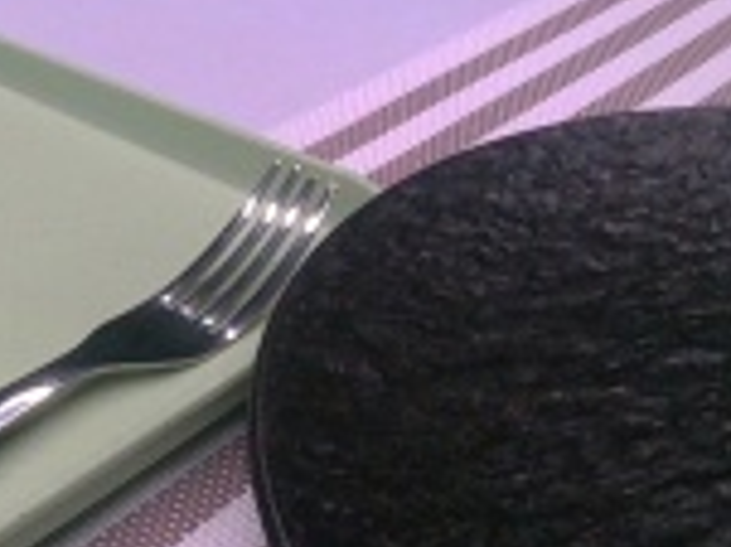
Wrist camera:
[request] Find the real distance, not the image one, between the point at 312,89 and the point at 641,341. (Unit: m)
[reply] 0.159
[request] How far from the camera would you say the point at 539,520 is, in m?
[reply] 0.163
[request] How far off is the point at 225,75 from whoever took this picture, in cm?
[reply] 33.9
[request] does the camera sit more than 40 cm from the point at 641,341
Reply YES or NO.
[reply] NO
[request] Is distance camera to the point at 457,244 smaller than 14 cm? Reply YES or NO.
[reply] NO
